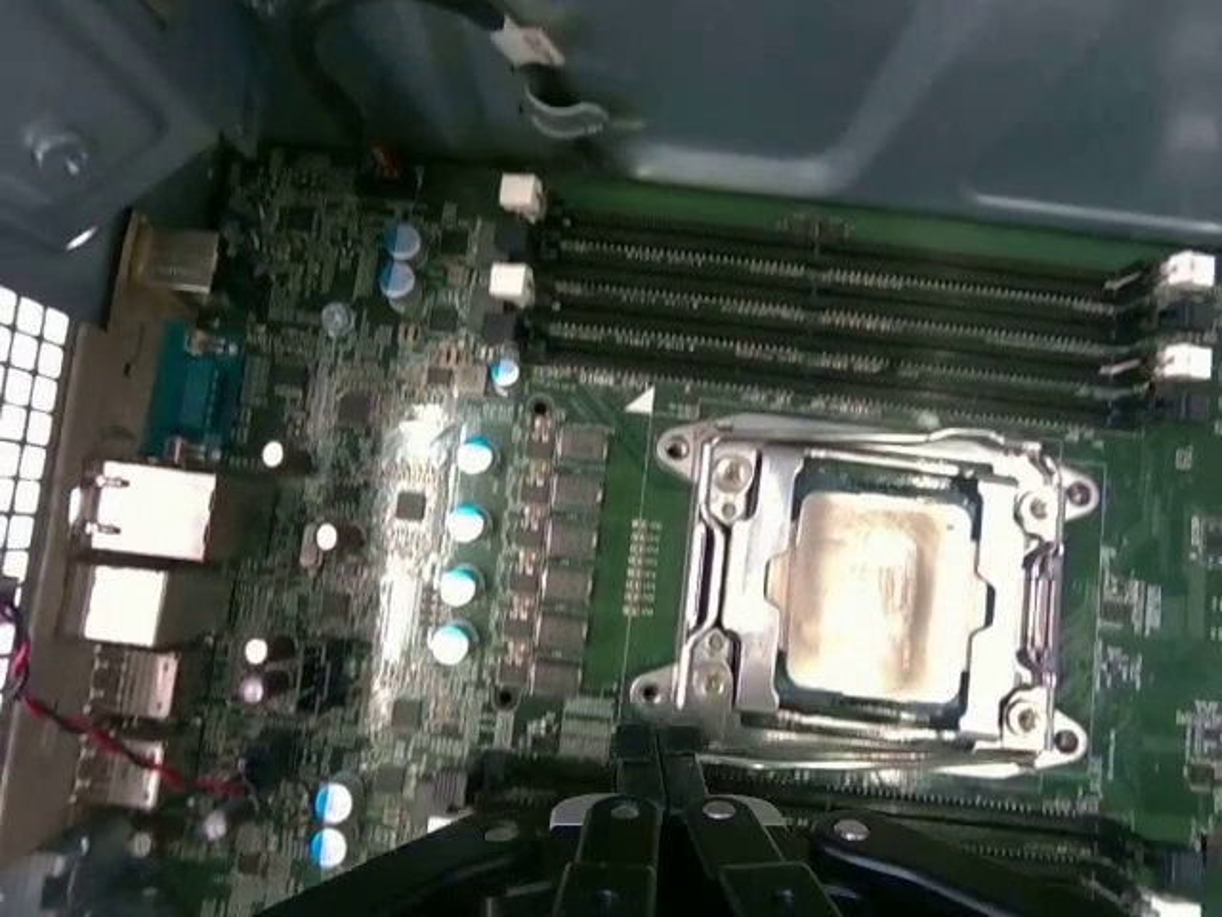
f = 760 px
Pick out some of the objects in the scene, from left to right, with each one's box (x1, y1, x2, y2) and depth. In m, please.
1. green motherboard: [145, 151, 1222, 917]; 0.172 m
2. silver cylindrical capacitor: [199, 797, 258, 842]; 0.156 m
3. silver cylindrical capacitor: [237, 669, 292, 707]; 0.156 m
4. silver cylindrical capacitor: [242, 634, 298, 667]; 0.162 m
5. silver cylindrical capacitor: [260, 439, 313, 476]; 0.162 m
6. silver cylindrical capacitor: [309, 827, 349, 871]; 0.158 m
7. silver cylindrical capacitor: [313, 772, 363, 825]; 0.158 m
8. silver cylindrical capacitor: [315, 522, 365, 554]; 0.160 m
9. silver cylindrical capacitor: [378, 260, 422, 313]; 0.169 m
10. silver cylindrical capacitor: [384, 220, 428, 267]; 0.170 m
11. black RAM slot: [521, 329, 1140, 428]; 0.176 m
12. black RAM slot: [537, 258, 1144, 346]; 0.177 m
13. black RAM slot: [544, 210, 1117, 302]; 0.178 m
14. black RAM slot: [552, 296, 1148, 386]; 0.176 m
15. metal CPU socket bracket: [630, 415, 1100, 778]; 0.165 m

